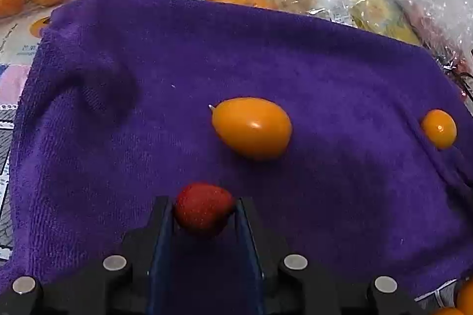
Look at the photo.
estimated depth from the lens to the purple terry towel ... 233 mm
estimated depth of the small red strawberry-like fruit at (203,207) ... 112 mm
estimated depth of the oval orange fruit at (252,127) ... 150 mm
